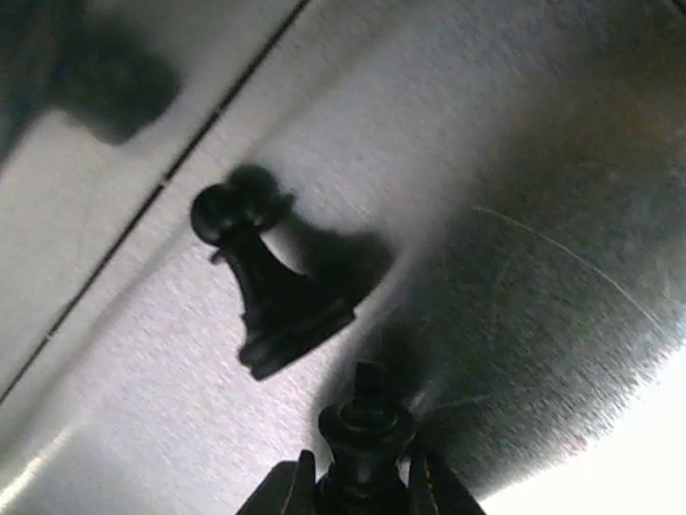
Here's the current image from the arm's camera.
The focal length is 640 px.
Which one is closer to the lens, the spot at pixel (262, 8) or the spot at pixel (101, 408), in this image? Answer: the spot at pixel (262, 8)
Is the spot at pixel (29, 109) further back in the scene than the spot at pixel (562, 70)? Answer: yes
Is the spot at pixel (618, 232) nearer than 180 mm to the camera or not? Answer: yes
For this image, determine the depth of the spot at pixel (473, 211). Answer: around 79 mm
